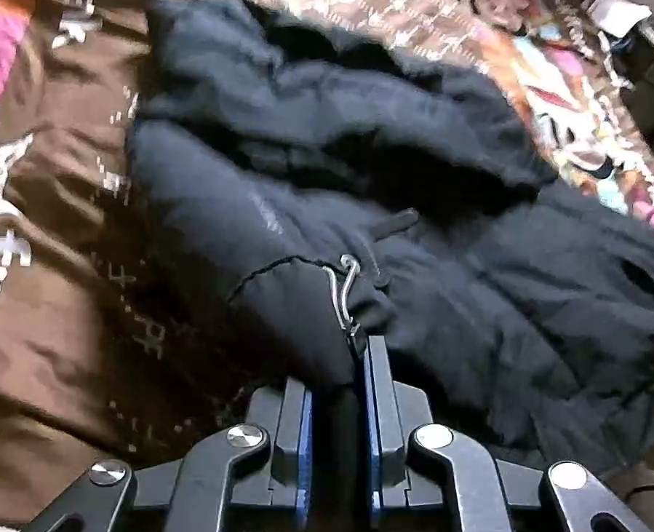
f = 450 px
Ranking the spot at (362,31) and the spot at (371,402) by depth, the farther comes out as the spot at (362,31).
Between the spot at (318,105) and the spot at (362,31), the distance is 56.1 cm.
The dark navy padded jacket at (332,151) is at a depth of 24.4 cm.
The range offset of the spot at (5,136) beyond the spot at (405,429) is 32.3 cm.
